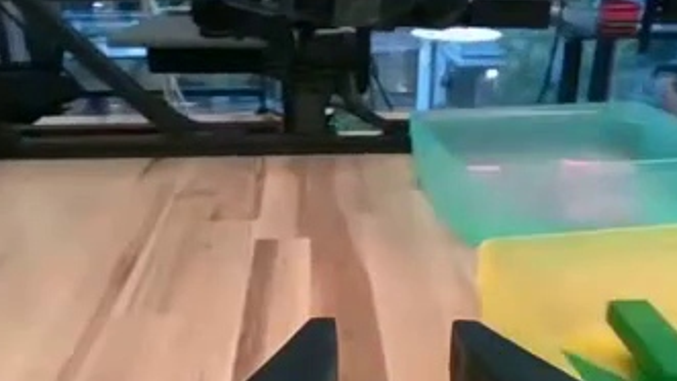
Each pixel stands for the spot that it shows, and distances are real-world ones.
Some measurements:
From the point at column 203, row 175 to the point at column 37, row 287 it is 24.6 cm.
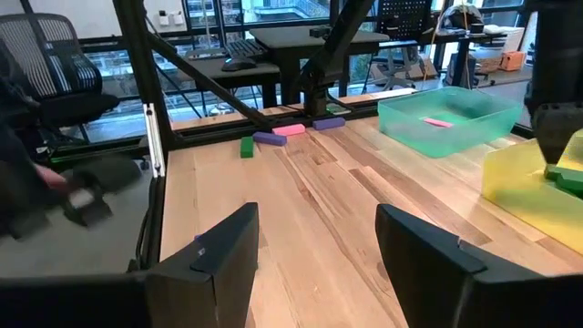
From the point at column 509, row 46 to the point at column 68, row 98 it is 526.3 cm.
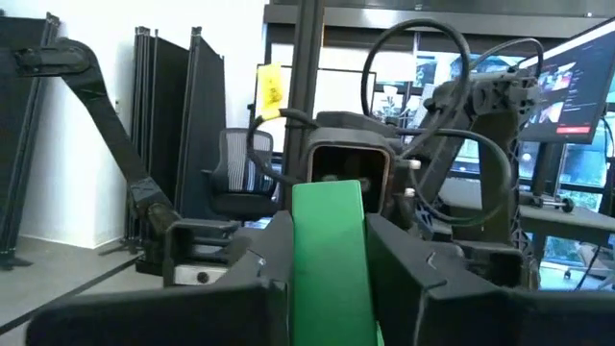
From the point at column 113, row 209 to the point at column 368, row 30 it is 302.8 cm.
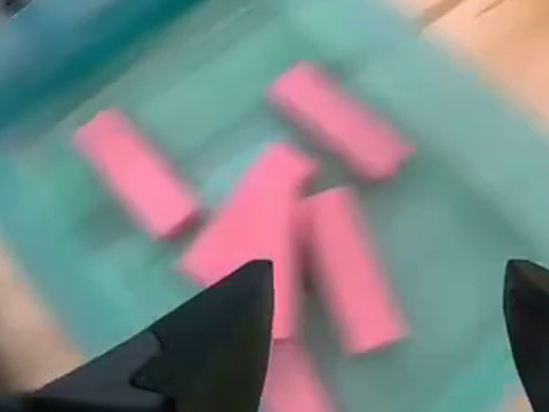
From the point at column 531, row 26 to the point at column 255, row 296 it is 26.7 cm.
